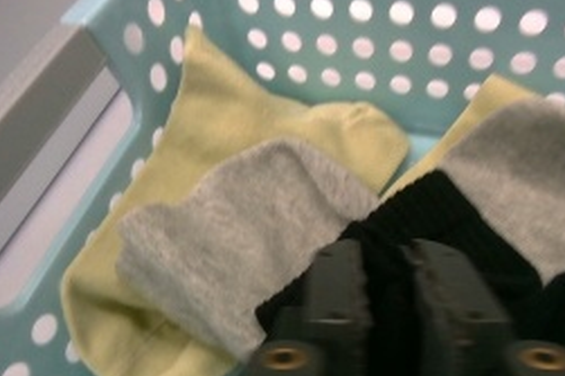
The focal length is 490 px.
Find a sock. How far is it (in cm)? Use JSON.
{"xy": [217, 248], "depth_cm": 13.0}
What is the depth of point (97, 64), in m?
0.146
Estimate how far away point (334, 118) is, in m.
0.187
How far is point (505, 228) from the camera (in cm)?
15.3
